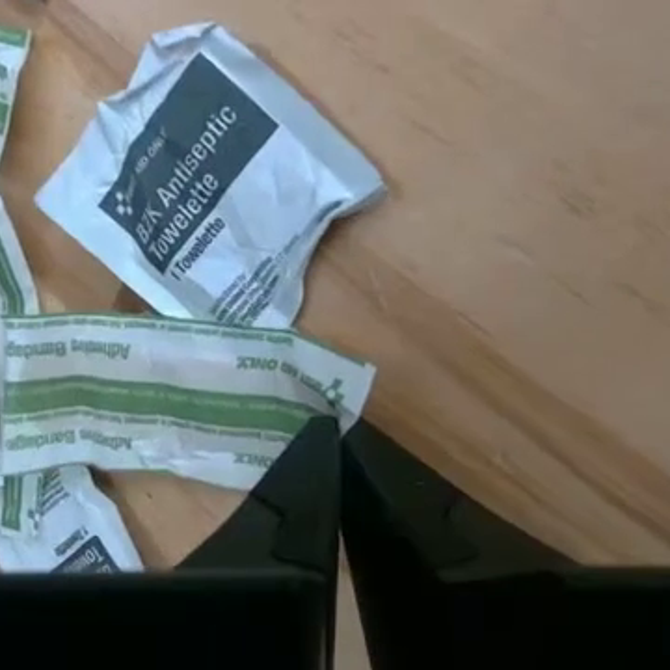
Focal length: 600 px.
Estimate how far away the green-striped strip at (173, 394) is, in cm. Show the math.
Physical size ≈ 3.3 cm
Endpoints: (168, 472), (178, 321)
Size in pixels = √((178 - 168)² + (472 - 321)²) = 151 px
Distance = focal length · physical size / size in pixels = 600 · 3.3 / 151 = 13.1 cm
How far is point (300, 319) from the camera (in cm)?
11.0
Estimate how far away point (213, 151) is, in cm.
11.2
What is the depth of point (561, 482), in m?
0.09
